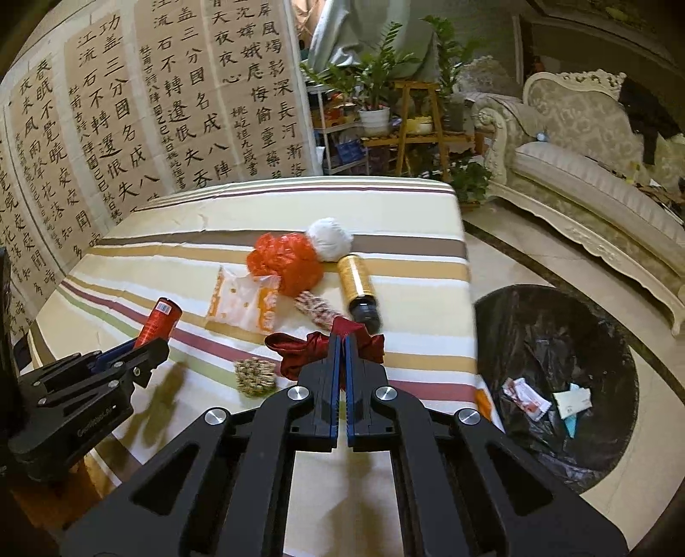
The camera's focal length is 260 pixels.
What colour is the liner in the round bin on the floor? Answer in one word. Black
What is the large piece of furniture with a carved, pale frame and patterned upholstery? It is an ornate sofa.
the yellow bottle at (x=360, y=286) further than 0.3 meters from cam
(Y/N) N
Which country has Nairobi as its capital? Kenya
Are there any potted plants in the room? Yes, in the background.
